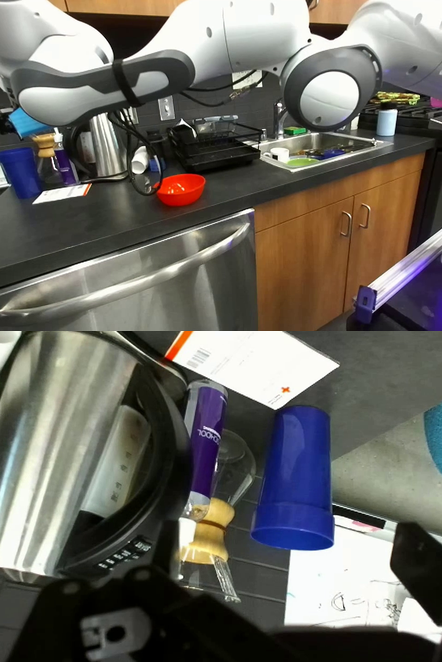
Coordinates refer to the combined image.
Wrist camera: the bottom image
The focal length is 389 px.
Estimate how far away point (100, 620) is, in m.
0.107
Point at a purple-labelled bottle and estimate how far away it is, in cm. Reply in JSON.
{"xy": [208, 434], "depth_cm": 39.9}
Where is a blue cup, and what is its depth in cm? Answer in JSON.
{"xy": [294, 476], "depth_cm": 40.4}
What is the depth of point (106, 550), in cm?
28.9
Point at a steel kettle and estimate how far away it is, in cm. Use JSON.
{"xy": [34, 445], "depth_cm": 33.3}
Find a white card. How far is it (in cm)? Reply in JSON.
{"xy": [255, 355], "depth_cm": 37.6}
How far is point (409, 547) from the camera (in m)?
0.147
